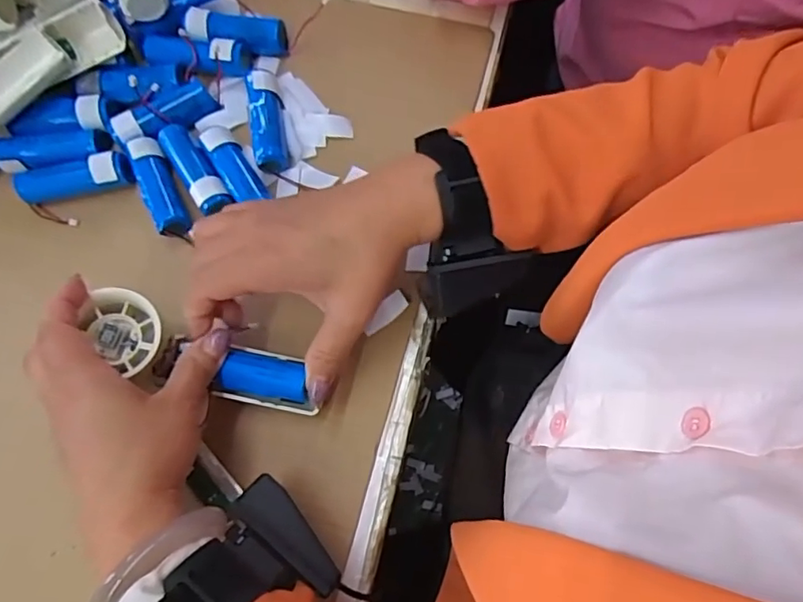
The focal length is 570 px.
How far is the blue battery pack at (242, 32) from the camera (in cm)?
41.9
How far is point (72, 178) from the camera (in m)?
0.384
